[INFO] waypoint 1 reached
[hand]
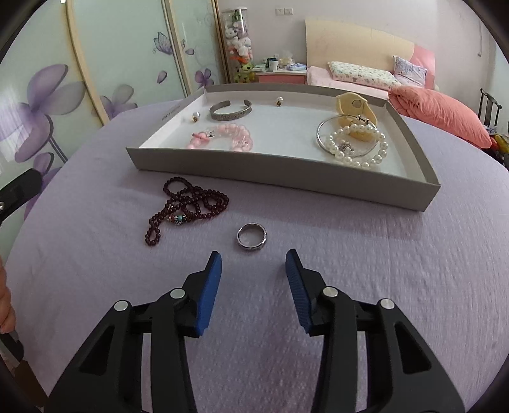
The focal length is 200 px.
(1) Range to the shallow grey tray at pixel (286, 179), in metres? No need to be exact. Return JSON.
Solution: {"value_m": 0.16}
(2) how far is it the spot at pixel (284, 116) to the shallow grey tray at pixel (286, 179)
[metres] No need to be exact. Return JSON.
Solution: {"value_m": 0.14}
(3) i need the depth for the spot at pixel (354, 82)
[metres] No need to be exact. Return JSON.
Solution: {"value_m": 1.22}
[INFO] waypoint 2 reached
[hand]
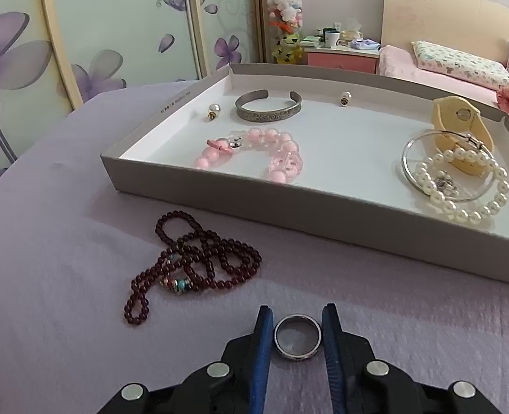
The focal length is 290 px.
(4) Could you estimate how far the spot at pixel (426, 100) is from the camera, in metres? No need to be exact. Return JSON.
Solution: {"value_m": 0.25}
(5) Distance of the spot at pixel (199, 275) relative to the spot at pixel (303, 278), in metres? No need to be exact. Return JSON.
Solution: {"value_m": 0.05}
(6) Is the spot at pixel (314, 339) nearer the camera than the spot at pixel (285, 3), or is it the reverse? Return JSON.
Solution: {"value": "spot at pixel (314, 339)"}
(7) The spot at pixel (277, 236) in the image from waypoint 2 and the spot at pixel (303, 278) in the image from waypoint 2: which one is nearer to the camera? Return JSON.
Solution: {"value": "spot at pixel (303, 278) in the image from waypoint 2"}
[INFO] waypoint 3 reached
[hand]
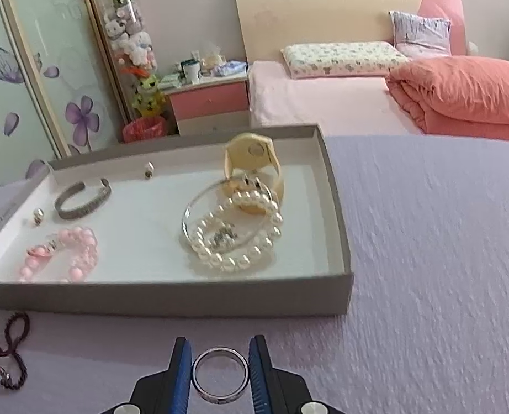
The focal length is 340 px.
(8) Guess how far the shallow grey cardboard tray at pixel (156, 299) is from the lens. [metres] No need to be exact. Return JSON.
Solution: {"value_m": 0.19}
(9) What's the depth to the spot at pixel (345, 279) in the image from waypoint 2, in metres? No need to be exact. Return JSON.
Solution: {"value_m": 0.13}
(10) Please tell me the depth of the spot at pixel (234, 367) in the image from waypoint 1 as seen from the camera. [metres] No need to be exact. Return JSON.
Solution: {"value_m": 0.09}
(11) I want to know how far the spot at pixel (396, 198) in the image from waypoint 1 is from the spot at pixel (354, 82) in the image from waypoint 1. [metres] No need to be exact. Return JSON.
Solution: {"value_m": 1.65}
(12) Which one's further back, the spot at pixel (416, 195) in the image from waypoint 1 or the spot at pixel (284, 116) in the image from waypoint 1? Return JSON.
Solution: {"value": "spot at pixel (284, 116) in the image from waypoint 1"}
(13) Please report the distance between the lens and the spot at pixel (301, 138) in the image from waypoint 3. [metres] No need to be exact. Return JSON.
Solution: {"value_m": 0.34}
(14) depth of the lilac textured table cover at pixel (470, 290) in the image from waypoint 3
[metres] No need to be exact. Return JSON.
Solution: {"value_m": 0.19}
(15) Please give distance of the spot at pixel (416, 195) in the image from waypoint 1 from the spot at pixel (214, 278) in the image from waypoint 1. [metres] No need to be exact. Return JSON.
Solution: {"value_m": 0.17}
